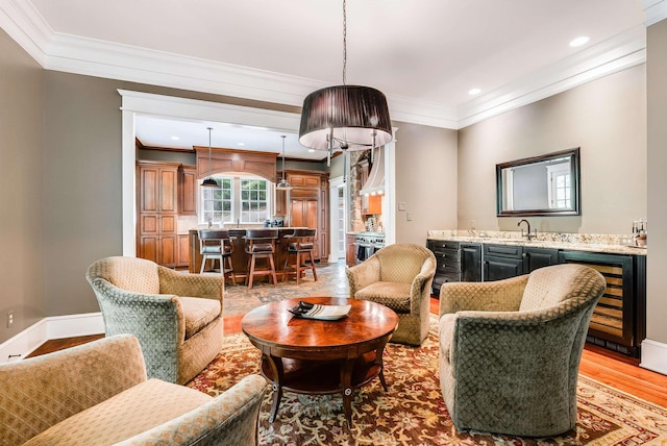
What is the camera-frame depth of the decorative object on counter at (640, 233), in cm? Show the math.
Edges: (640, 219), (640, 247)
True size across the line of sight ≈ 25.6 cm
Size in pixels = 247 - 219 = 28 px
Focal length ≈ 320 px
Depth = focal length × true size / size in pixels = 320 × 25.6 / 28 = 292.6 cm
